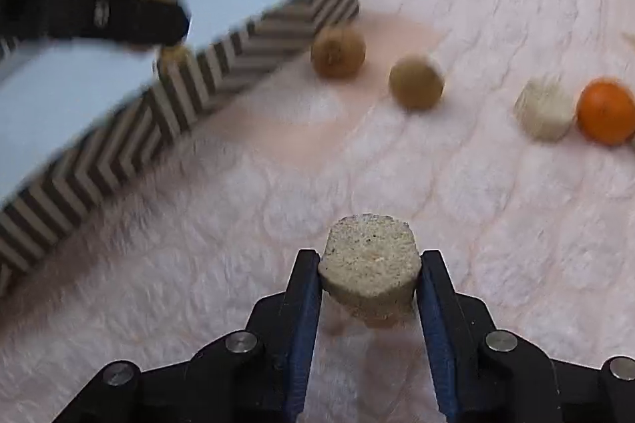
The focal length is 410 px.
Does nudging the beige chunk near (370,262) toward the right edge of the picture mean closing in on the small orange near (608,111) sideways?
Yes
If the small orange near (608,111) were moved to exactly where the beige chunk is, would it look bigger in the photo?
Yes
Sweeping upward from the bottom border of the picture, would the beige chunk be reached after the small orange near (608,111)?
No
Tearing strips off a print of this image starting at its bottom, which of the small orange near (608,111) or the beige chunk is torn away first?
The beige chunk
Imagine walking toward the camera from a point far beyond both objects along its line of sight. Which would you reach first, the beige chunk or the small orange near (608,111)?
The small orange
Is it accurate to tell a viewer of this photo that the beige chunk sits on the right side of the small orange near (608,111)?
No
